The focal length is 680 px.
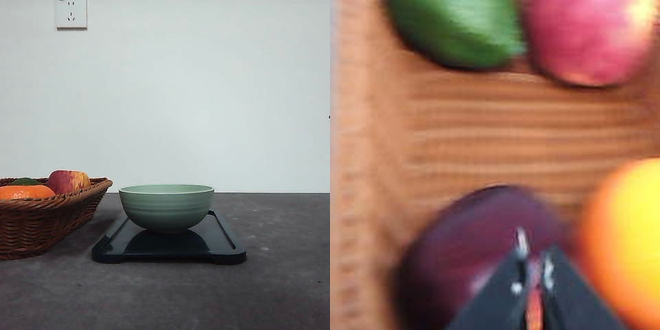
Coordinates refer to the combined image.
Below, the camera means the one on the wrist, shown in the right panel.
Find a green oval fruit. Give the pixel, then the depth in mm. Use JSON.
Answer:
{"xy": [455, 9], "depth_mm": 346}

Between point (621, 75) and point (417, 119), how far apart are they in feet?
0.36

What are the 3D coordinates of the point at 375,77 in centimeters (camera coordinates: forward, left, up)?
(31.1, 5.4, 4.0)

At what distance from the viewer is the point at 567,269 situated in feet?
0.38

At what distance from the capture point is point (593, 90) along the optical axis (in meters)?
0.39

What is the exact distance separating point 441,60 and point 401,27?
2.8 cm

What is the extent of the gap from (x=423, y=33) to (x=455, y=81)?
1.26 inches

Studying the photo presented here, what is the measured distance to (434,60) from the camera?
14.87 inches

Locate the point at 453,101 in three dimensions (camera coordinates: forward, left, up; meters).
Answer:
(0.364, 0.022, 0.034)

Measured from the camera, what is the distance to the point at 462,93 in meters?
0.37

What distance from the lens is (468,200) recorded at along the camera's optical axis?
247mm

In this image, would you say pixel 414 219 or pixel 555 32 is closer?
pixel 414 219

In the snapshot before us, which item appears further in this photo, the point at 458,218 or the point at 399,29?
the point at 399,29

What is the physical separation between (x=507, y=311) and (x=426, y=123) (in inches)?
10.00

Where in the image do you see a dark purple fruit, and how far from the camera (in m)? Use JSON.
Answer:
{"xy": [470, 249], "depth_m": 0.228}

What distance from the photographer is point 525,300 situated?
0.351 feet

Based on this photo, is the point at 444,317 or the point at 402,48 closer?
the point at 444,317

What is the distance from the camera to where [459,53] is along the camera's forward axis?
0.36 m

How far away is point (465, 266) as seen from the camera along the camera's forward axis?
225 millimetres
